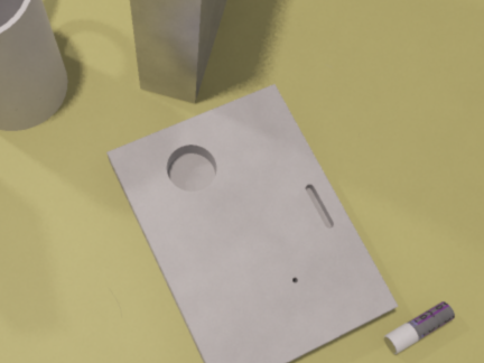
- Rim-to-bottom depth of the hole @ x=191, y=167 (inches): 0.6
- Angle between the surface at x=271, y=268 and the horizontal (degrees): 0
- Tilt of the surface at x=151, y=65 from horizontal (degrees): 90
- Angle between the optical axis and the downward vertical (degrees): 22
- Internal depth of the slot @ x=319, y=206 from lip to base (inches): 0.3
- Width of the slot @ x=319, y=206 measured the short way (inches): 0.3
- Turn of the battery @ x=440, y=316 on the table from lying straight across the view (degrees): 30
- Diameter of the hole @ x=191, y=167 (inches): 1.4
